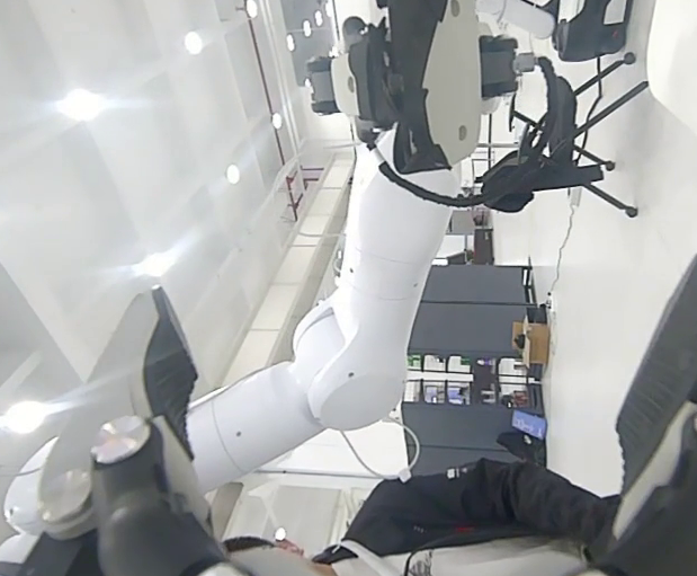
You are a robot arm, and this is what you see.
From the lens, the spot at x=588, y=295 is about 121.7 inches away.
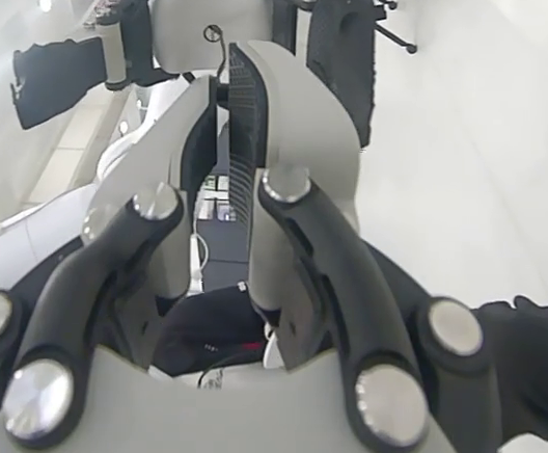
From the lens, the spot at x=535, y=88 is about 57.3 inches away.
